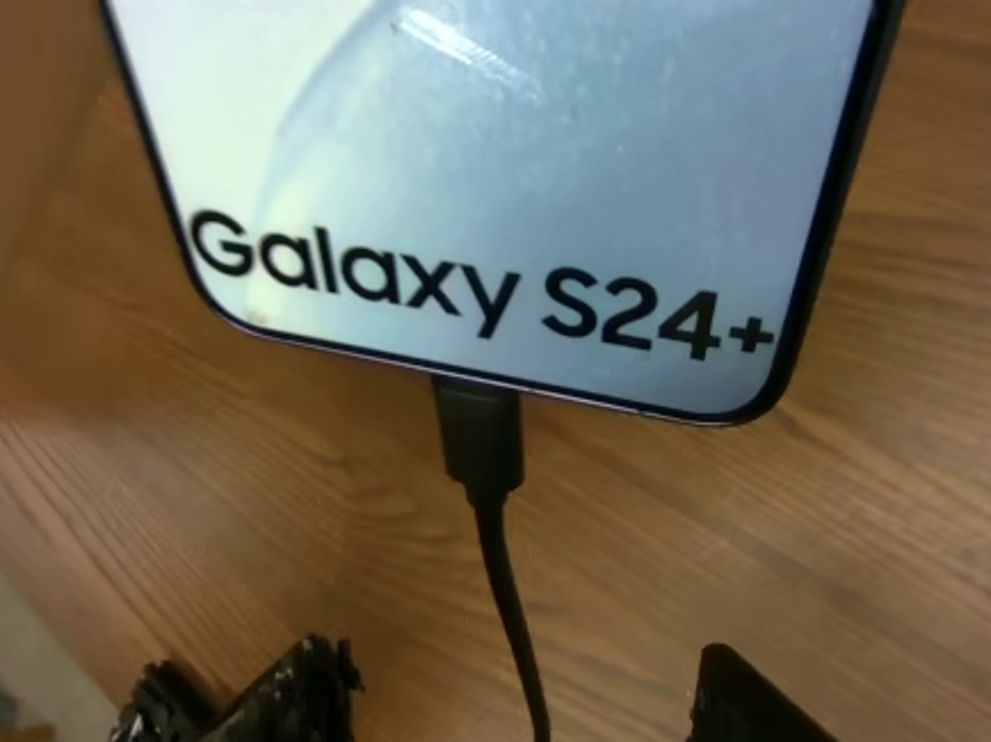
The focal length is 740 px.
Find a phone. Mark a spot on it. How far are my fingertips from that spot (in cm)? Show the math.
Where the fingertips would meet: pixel (528, 679), depth ≈ 9.5 cm
Phone: pixel (503, 192), depth ≈ 7.3 cm
Ahead = object depth - fingertip depth = 7.3 - 9.5 = -2.2 cm
Right of the fingertips ≈ -0.2 cm
Down from the fingertips ≈ -5.6 cm
Distance = √(ahead² + right² + down²) = √((-2.2)² + (-0.2)² + (-5.6)²) = 6.0 cm
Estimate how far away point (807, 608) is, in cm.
37.1
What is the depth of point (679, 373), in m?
0.082
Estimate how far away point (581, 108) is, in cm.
6.7
